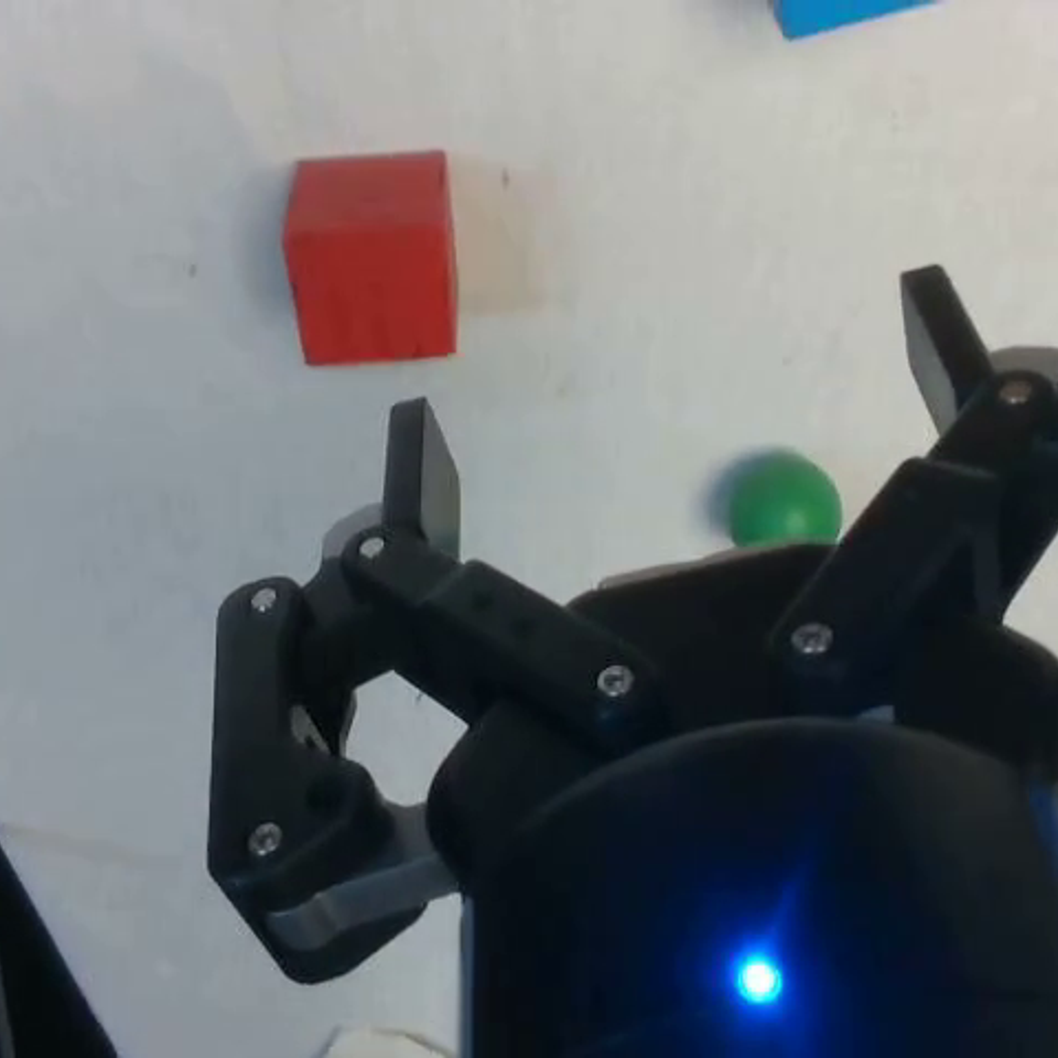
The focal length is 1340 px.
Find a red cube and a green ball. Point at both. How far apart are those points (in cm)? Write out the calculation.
Red cube: pixel (371, 252), depth ≈ 40.6 cm
Green ball: pixel (776, 499), depth ≈ 49.4 cm
Difference in the image plane ≈ 15.8 cm
Depth difference = 49.4 − 40.6 = 8.8 cm
Straight-line distance = √(difference in the image plane² + depth difference²) = √(15.8² + 8.8²) = 18.1 cm
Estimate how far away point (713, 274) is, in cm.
46.8
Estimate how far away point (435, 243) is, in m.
0.404
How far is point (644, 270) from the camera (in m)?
0.467
